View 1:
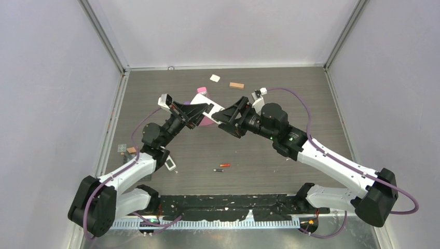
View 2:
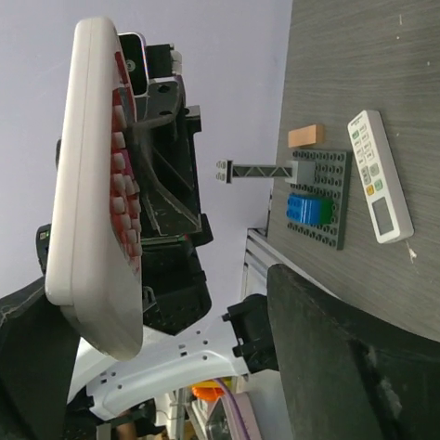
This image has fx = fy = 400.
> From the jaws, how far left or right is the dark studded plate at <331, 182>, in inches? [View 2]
right: 7.6
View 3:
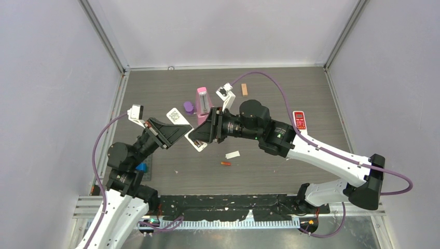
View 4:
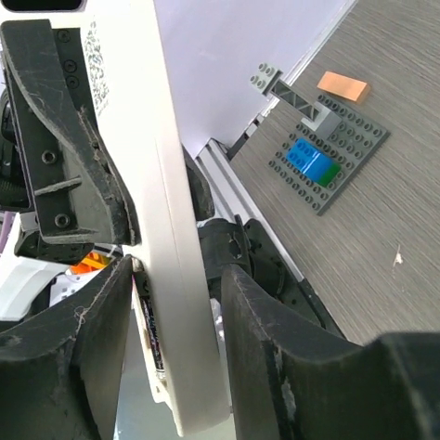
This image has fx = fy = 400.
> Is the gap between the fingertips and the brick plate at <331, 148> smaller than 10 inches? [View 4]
no
